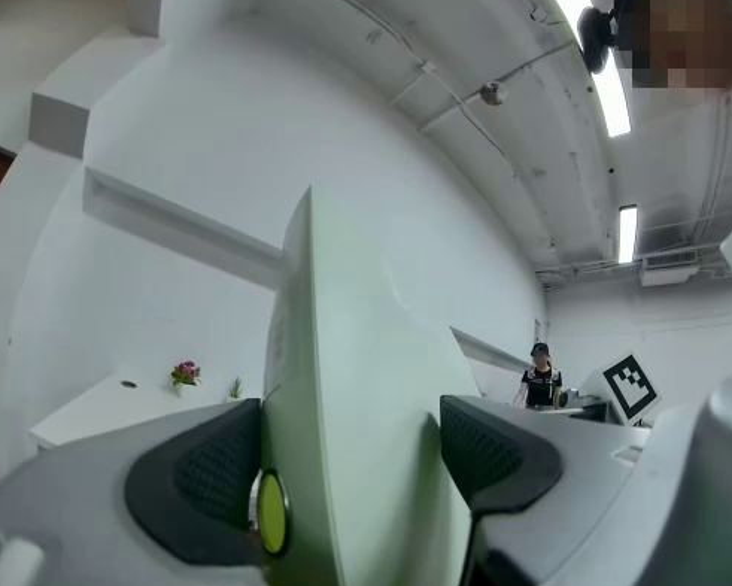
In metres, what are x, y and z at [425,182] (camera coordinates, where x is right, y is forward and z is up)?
(0.503, 1.746, 0.923)

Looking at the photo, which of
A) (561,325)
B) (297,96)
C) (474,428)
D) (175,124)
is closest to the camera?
(474,428)

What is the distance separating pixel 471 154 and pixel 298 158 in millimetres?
1849

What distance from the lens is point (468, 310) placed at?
1890 millimetres

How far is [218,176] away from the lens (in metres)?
0.80

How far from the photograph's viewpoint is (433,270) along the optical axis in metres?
1.63

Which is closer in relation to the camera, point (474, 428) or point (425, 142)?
point (474, 428)

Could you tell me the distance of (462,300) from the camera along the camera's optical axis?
184.8 centimetres

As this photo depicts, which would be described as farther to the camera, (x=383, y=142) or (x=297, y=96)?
(x=383, y=142)

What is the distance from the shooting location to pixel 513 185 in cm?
217.9

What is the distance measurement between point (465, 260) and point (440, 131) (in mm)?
1264

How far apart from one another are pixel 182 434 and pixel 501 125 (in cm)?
265.1

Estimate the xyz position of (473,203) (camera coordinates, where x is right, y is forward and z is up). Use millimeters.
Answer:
(1188, 2267, 986)

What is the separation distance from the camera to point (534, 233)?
2.80 meters

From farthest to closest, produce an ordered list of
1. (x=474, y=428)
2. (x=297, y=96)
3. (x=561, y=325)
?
(x=561, y=325), (x=297, y=96), (x=474, y=428)

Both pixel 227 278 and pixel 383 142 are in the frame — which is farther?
pixel 383 142

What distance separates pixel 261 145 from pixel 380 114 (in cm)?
113.0

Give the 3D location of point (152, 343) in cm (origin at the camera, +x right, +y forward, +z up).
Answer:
(-89.8, 71.8, -21.7)

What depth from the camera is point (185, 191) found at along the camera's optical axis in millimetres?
720

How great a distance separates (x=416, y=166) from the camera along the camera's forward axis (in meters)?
1.71

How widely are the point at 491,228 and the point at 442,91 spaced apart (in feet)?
5.34

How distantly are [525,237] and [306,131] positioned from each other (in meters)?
3.32

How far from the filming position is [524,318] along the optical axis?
2.94 metres
